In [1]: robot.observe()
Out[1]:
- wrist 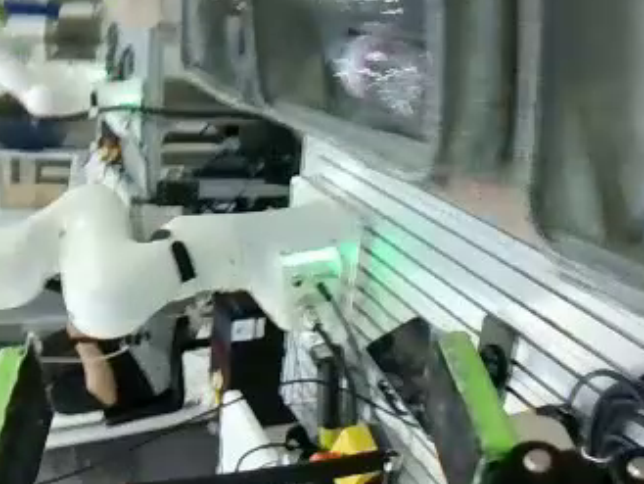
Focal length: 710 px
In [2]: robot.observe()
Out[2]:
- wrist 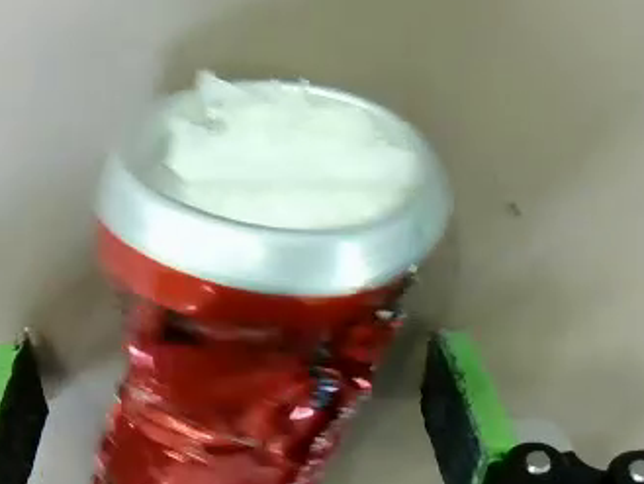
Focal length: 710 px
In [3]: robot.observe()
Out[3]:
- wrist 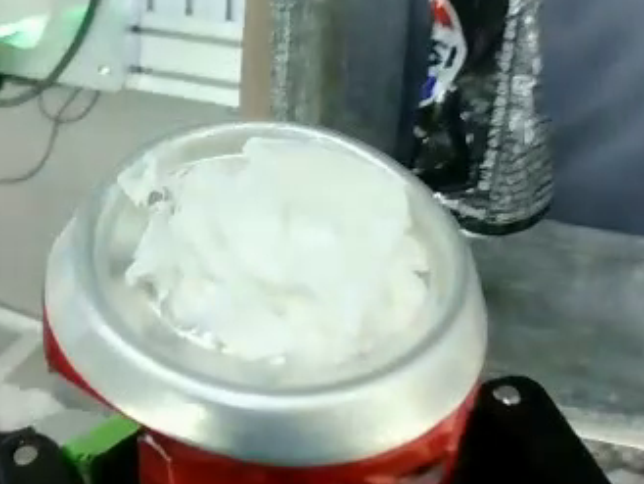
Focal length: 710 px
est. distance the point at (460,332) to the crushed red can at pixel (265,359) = 2.7 centimeters
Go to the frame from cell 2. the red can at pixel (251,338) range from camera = 10.8 centimeters
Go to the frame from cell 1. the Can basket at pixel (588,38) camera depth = 34.1 centimeters
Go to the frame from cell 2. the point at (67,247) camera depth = 14.0 centimeters
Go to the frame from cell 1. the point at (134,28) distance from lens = 223.0 centimeters
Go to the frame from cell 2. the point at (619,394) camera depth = 17.6 centimeters
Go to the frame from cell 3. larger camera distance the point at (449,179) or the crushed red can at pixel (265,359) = the point at (449,179)
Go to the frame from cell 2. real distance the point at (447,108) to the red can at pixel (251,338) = 5.7 centimeters
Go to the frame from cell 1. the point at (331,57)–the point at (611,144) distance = 36.1 centimeters
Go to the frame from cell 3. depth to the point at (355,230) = 9.9 centimeters
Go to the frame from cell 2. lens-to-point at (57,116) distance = 12.5 centimeters
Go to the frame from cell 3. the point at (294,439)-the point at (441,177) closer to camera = the point at (294,439)
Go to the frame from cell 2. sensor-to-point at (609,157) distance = 14.0 centimeters
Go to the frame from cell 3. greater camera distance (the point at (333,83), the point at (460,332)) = the point at (333,83)
